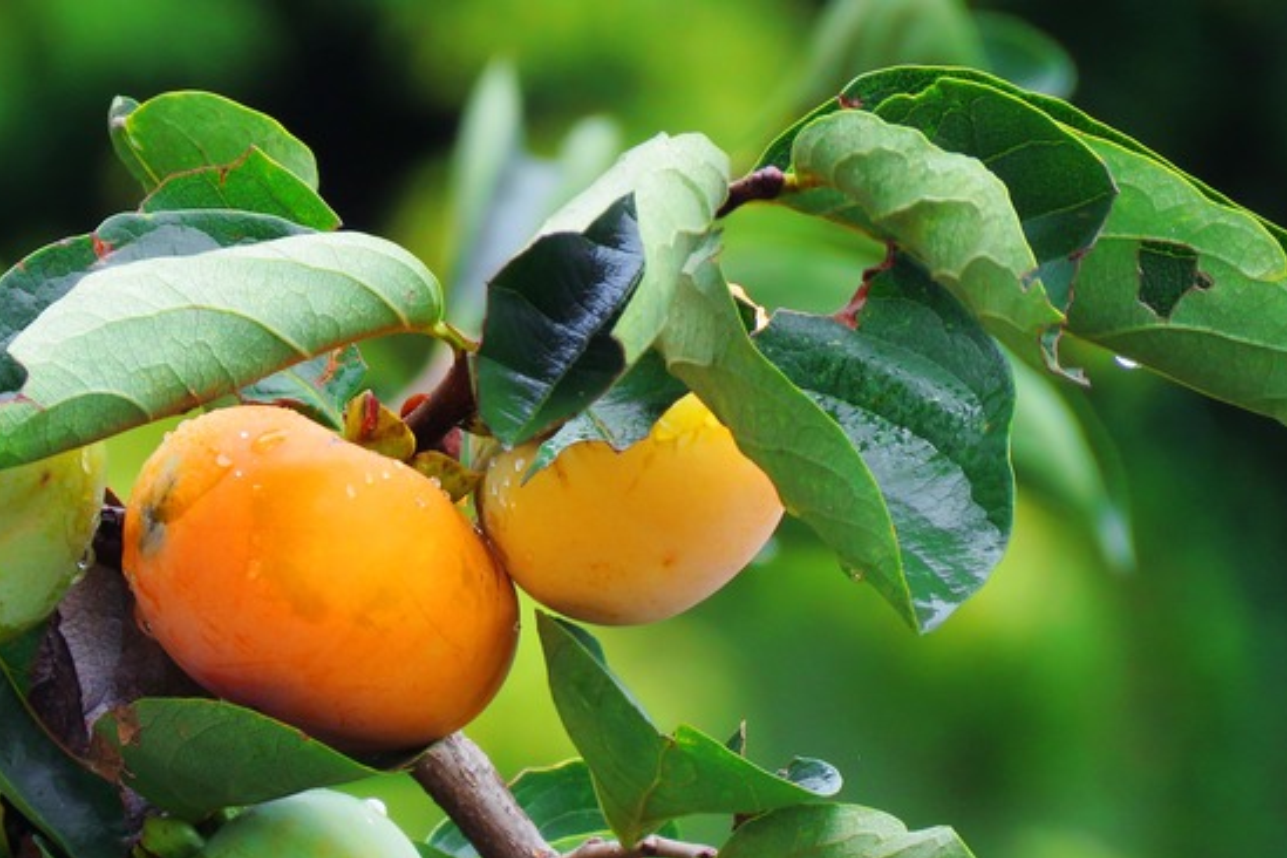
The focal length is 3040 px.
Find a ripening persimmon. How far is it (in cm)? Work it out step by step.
Pixel: (317, 580)
Opposite edges: (139, 472), (495, 688)
Span in pixels = √((495 - 139)² + (688 - 472)²) = 416 px
Physical span ≈ 6.9 cm
Distance from the camera = focal length · physical span / span in pixels = 3040 · 6.9 / 416 = 50.4 cm
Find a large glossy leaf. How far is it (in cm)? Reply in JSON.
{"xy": [195, 336], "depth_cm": 46.3}
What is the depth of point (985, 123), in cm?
49.1
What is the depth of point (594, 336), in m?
0.483
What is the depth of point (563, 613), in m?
0.527
